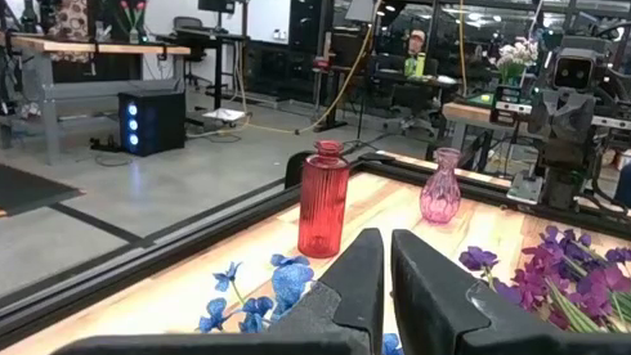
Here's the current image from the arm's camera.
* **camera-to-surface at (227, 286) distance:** 1.3 feet
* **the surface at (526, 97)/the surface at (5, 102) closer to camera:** the surface at (526, 97)
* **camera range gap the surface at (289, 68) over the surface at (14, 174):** 8.5 feet
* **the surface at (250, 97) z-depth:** 19.4 feet
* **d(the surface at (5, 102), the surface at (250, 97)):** 9.9 feet
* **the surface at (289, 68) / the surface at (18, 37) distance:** 10.1 feet
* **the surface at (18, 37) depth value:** 9.5 feet
